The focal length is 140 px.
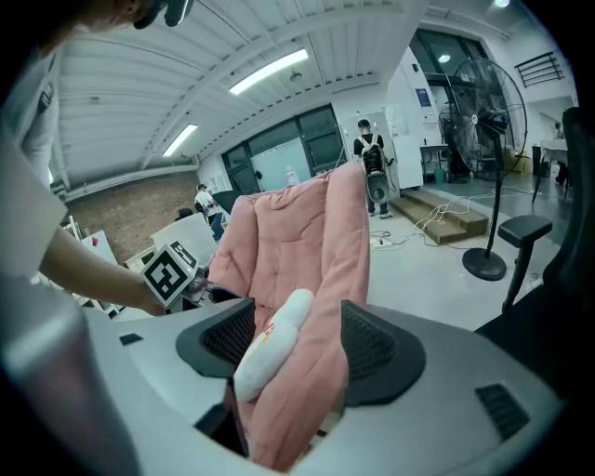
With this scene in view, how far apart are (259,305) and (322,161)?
352.6 cm

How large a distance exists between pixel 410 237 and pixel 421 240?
0.440 feet

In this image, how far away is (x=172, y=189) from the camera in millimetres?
3245

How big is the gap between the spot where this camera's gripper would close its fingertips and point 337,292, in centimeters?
17.7

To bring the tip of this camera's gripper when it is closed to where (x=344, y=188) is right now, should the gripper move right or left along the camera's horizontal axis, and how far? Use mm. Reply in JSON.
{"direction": "right", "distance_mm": 133}

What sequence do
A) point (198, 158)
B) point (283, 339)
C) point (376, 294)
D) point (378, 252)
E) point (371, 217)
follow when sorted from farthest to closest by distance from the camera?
point (198, 158) → point (371, 217) → point (378, 252) → point (376, 294) → point (283, 339)

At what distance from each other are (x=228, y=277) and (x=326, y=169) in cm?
345.2

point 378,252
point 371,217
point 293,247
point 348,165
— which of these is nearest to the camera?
point 348,165

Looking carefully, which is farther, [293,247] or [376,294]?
[376,294]

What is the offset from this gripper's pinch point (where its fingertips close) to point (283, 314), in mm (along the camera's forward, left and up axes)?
(196, 28, -132)

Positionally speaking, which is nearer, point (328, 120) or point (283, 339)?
point (283, 339)

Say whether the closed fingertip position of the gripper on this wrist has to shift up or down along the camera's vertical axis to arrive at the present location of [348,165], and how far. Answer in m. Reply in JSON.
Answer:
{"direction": "up", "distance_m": 0.270}

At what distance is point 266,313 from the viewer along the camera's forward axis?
1.651 feet

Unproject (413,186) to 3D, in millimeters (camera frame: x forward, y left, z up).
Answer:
(2211, -2232, 950)

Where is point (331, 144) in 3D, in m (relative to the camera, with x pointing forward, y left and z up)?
(3.006, -0.798, 2.184)

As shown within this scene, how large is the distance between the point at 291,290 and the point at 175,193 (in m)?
4.836

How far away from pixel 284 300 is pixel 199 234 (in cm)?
89.6

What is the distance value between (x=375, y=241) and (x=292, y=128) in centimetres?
337.2

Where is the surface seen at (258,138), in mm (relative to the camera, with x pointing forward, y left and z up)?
(3440, 1104, 2709)

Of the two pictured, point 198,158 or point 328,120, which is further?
point 198,158

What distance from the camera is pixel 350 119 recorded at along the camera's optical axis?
2121mm

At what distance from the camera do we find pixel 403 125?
76.38 inches

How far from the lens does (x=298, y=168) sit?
3488 millimetres

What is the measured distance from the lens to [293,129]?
3106mm

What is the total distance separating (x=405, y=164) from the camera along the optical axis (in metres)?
2.111

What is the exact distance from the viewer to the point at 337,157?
10.157 feet

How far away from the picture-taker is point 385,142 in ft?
6.913
